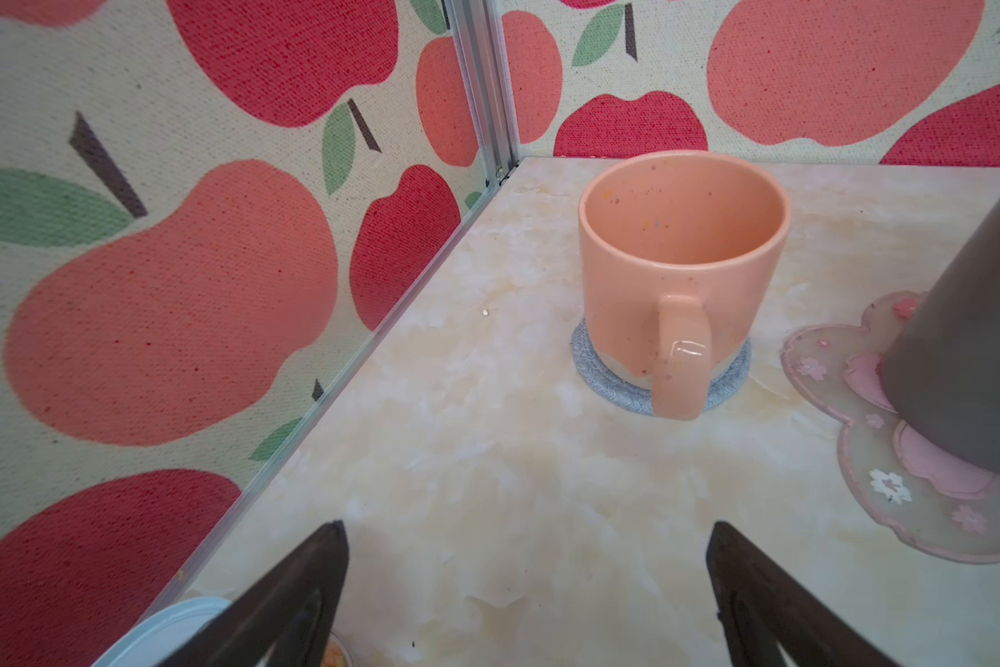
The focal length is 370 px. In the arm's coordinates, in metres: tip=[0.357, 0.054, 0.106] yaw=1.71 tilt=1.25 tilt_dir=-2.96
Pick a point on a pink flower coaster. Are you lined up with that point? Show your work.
Pink flower coaster: pixel (968, 515)
Going straight down, the gripper lands at: (559, 611)
Offset right in the picture: about 0.174 m
Offset up in the picture: about 0.025 m
Picture right, in the arm's axes = (cos(yaw), sin(yaw)) = (cos(1.71), sin(1.71)) = (-0.139, 0.990)
Picture up, in the arm's axes = (-sin(yaw), cos(yaw)) = (-0.990, -0.139)
Move = offset right * picture right + offset up * picture up = 0.174 * (-0.139, 0.990) + 0.025 * (-0.990, -0.139) = (-0.049, 0.169) m
Target = tip + move = (0.357, 0.054) + (-0.049, 0.169) = (0.308, 0.223) m
Distance to move = sqrt((-0.049)^2 + 0.169^2) = 0.176 m
Lined up (within 0.02 m)? 0.176 >= 0.02, so no
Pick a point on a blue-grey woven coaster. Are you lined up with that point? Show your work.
Blue-grey woven coaster: pixel (609, 385)
Going straight down, the gripper lands at: (559, 611)
Offset right in the picture: about 0.036 m
Offset up in the picture: about 0.102 m
Picture right, in the arm's axes = (cos(yaw), sin(yaw)) = (cos(1.71), sin(1.71)) = (-0.139, 0.990)
Picture up, in the arm's axes = (-sin(yaw), cos(yaw)) = (-0.990, -0.139)
Move = offset right * picture right + offset up * picture up = 0.036 * (-0.139, 0.990) + 0.102 * (-0.990, -0.139) = (-0.106, 0.021) m
Target = tip + move = (0.357, 0.054) + (-0.106, 0.021) = (0.251, 0.075) m
Distance to move = sqrt((-0.106)^2 + 0.021^2) = 0.108 m
Lined up (within 0.02 m)? 0.108 >= 0.02, so no
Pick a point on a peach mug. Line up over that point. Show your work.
Peach mug: pixel (683, 216)
Going straight down, the gripper lands at: (559, 611)
Offset right in the picture: about 0.088 m
Offset up in the picture: about 0.158 m
Picture right, in the arm's axes = (cos(yaw), sin(yaw)) = (cos(1.71), sin(1.71)) = (-0.139, 0.990)
Picture up, in the arm's axes = (-sin(yaw), cos(yaw)) = (-0.990, -0.139)
Move = offset right * picture right + offset up * picture up = 0.088 * (-0.139, 0.990) + 0.158 * (-0.990, -0.139) = (-0.169, 0.065) m
Target = tip + move = (0.357, 0.054) + (-0.169, 0.065) = (0.188, 0.119) m
Distance to move = sqrt((-0.169)^2 + 0.065^2) = 0.181 m
Lined up to begin with (within 0.02 m)? 0.181 >= 0.02, so no
